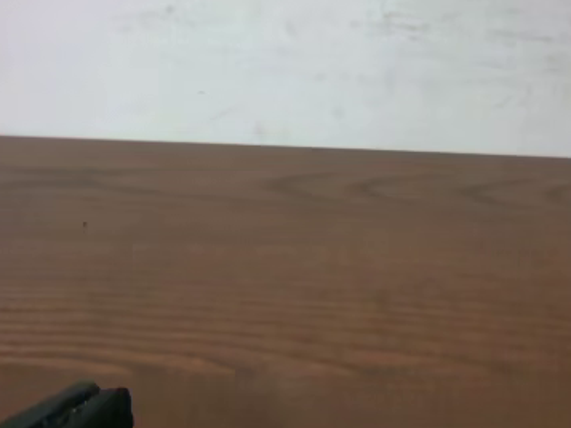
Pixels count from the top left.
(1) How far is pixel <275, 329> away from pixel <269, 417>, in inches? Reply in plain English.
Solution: Pixel <275, 329> and pixel <269, 417> are 2.8 inches apart.
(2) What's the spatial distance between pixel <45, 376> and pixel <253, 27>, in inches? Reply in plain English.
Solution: The actual distance between pixel <45, 376> and pixel <253, 27> is close to 15.4 inches.
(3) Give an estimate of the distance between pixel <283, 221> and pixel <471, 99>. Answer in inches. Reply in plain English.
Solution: The vector from pixel <283, 221> to pixel <471, 99> has a length of 10.7 inches.
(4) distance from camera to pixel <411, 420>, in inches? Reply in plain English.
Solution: The distance from the camera to pixel <411, 420> is 11.3 inches.
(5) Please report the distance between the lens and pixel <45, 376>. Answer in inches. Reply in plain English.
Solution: From where the picture was taken, pixel <45, 376> is about 13.0 inches away.
